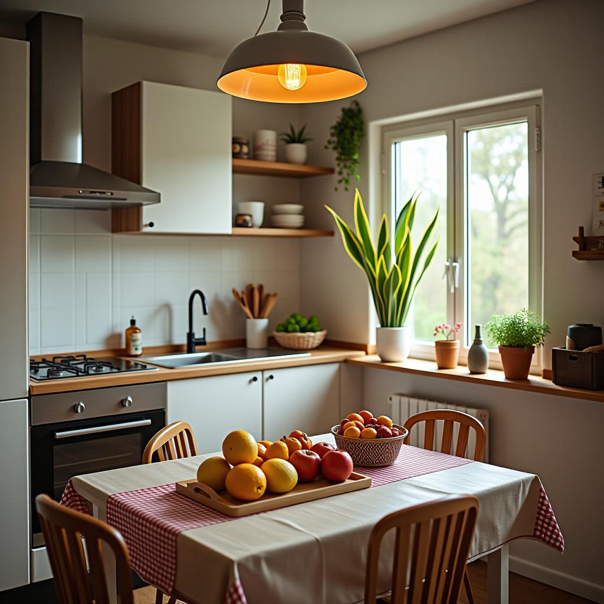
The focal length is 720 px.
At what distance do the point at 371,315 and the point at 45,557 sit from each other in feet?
7.03

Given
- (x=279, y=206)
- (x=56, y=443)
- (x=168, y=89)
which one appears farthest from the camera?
(x=279, y=206)

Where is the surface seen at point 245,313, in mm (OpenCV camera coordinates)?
(-353, 71, 4492)

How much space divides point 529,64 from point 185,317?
227 centimetres

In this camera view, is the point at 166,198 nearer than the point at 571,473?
No

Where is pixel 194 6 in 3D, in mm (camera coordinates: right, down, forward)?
(-502, -1378, 3381)

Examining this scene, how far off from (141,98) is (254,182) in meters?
1.04

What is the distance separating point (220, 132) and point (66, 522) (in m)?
2.70

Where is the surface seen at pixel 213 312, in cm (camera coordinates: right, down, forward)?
(-53, 7, 432)

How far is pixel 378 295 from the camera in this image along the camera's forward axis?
3.92 meters

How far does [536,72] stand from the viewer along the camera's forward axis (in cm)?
335

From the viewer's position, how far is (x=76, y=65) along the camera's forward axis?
3525 millimetres

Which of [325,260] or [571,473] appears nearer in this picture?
[571,473]

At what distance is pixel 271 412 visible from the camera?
380 cm

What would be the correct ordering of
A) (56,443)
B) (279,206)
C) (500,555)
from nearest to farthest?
(500,555) < (56,443) < (279,206)

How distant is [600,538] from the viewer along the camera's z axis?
308cm

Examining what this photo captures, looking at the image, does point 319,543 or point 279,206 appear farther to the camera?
point 279,206

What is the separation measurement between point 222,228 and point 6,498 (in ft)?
5.64

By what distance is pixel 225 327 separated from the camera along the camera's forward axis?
438cm

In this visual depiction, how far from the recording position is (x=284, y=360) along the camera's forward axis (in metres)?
3.82

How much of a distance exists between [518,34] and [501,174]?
66cm

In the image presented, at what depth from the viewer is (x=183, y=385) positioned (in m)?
3.49

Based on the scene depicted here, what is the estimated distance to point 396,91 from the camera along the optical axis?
13.2 ft
